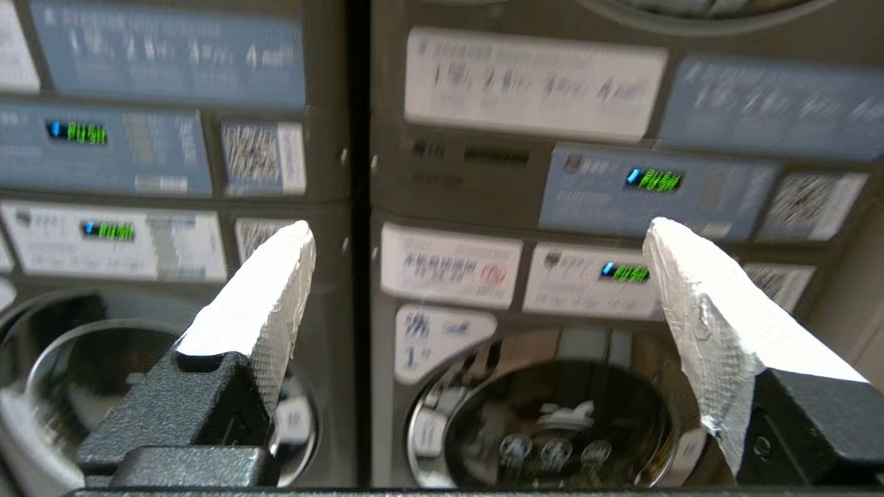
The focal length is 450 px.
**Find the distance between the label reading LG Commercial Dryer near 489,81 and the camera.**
51.2 centimeters

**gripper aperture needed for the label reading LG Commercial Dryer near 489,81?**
10.3 centimeters

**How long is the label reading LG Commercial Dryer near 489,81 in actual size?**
28.7 centimeters

